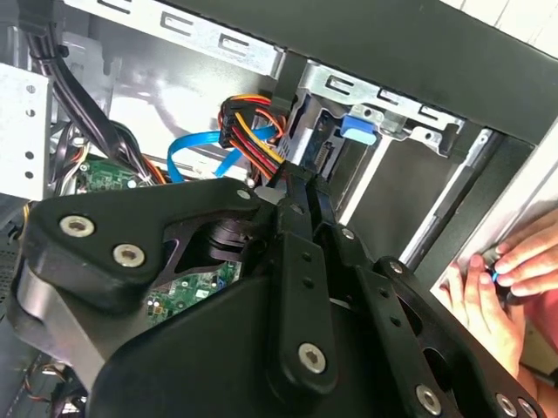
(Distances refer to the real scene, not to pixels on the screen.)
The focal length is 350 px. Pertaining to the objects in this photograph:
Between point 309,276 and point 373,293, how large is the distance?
0.02 meters

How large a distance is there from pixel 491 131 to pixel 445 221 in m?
0.05

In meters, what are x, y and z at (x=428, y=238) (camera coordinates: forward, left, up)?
(0.196, -0.086, -0.018)

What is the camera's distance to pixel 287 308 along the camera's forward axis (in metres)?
0.07

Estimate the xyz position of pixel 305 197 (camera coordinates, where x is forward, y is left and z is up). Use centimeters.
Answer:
(13.9, -1.1, 0.4)

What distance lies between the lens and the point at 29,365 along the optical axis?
346mm

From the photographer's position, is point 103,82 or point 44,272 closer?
point 44,272

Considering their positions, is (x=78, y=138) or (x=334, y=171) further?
(x=78, y=138)

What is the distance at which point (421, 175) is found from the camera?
0.23m

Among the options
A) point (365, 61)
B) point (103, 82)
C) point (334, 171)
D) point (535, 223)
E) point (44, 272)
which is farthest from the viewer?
point (535, 223)

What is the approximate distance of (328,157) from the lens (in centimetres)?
18.2

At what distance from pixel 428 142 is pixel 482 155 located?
27mm

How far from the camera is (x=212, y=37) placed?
13.3cm

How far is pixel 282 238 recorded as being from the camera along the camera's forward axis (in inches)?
3.86

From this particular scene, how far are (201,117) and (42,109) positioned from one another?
18.0 cm

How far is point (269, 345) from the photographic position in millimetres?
68

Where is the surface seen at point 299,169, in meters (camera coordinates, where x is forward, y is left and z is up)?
(0.159, -0.010, 0.017)

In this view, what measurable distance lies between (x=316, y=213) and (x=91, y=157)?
0.26 metres

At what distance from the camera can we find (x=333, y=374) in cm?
6.4

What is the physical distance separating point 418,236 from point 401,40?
4.21 inches

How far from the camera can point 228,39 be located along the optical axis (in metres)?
0.13

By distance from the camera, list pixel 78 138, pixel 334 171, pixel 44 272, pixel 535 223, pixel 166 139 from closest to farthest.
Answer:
1. pixel 44 272
2. pixel 334 171
3. pixel 78 138
4. pixel 166 139
5. pixel 535 223

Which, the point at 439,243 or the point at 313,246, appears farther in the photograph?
the point at 439,243
